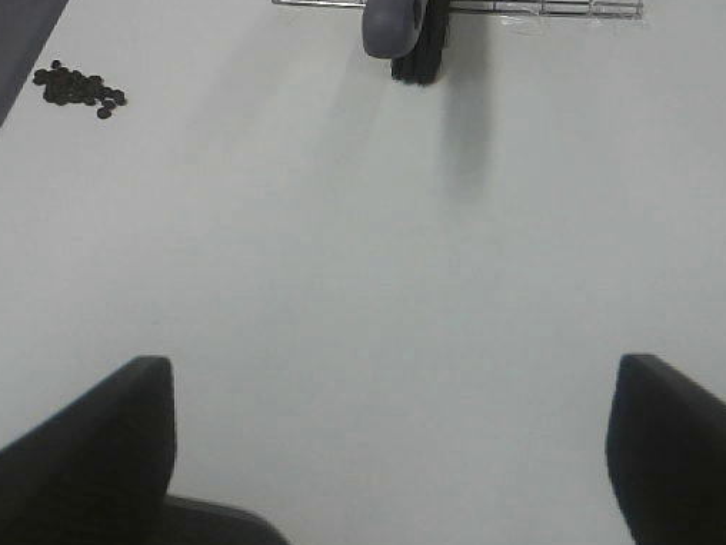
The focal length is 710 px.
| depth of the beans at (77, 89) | 54 cm |
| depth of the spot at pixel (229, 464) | 37 cm |
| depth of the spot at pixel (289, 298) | 42 cm |
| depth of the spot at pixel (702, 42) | 52 cm |
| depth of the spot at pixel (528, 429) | 36 cm |
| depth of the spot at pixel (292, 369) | 39 cm |
